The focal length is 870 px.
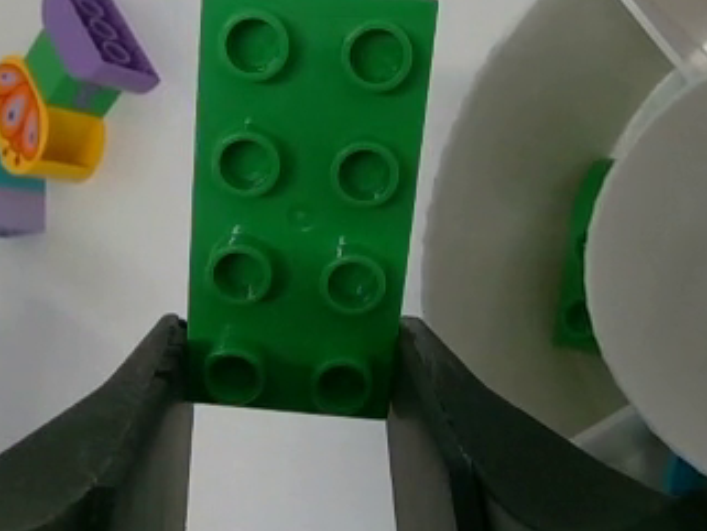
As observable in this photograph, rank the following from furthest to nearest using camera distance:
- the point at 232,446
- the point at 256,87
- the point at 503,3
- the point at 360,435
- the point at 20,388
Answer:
1. the point at 20,388
2. the point at 232,446
3. the point at 360,435
4. the point at 503,3
5. the point at 256,87

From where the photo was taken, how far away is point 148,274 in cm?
36.7

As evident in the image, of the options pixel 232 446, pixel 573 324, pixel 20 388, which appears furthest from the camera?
pixel 20 388

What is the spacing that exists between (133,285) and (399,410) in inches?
10.43

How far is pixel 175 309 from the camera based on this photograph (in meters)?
0.35

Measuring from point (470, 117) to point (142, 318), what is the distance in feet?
0.76

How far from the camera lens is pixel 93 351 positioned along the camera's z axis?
38.5 centimetres

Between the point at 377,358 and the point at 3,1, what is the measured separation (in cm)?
40.9

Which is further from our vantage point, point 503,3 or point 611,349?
point 503,3

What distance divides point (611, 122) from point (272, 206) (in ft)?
0.33

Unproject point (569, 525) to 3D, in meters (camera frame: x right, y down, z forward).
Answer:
(0.015, 0.019, 0.065)

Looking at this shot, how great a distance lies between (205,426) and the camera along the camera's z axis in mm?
340

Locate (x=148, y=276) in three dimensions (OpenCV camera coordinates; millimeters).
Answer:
(-88, 5, 367)

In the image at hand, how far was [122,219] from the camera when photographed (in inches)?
14.96

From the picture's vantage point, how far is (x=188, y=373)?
12.9 cm

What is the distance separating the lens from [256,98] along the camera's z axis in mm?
122

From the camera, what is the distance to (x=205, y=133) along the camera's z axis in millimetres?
124

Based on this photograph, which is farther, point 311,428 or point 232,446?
point 232,446

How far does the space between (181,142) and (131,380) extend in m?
0.26

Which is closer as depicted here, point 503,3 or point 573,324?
point 573,324

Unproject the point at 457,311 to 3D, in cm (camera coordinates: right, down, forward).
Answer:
(2.0, 0.9, 17.3)

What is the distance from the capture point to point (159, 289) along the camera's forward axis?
36.1cm
